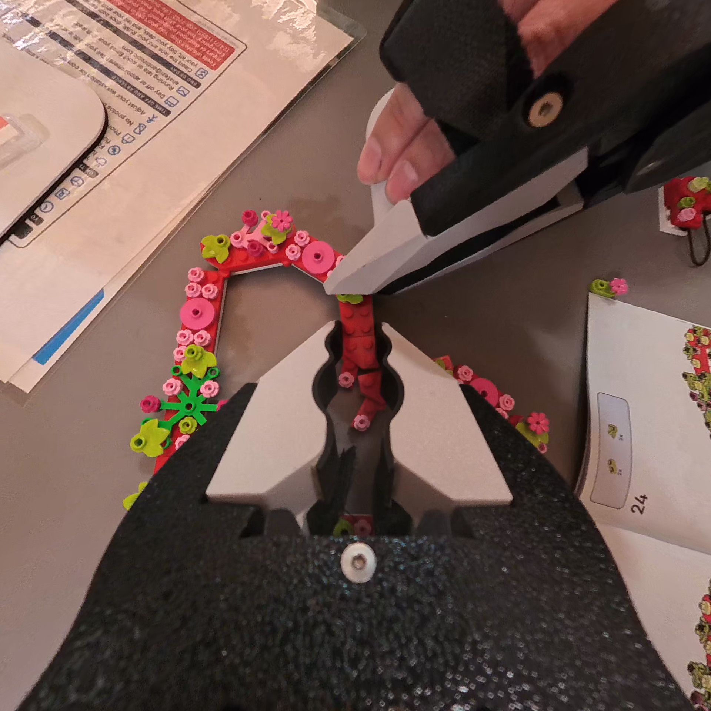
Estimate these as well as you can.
Q1. Estimate depth: point column 691, row 234. (Unit: cm) Number only.
A1. 18.5

Q2. At what distance from the camera does point column 42, row 54 appear? (Unit: cm) Number only.
A2. 17.8

Q3. Point column 266, row 622 to point column 181, row 243, how far? (Unit: cm) Number only.
A3. 17.4

Q4. Need to know the nearer one: point column 409, row 233 or point column 266, row 622.
A4. point column 266, row 622

Q5. Measure the straight-line distance from point column 367, row 329 to point column 42, row 54. (Unit: cm) Number only.
A5. 25.6

Q6. depth of point column 181, row 243
(Unit: cm) Number only.
A6. 16.1

Q7. the camera and point column 480, row 336 more than 21 centimeters apart? (Y/N)
A7. N

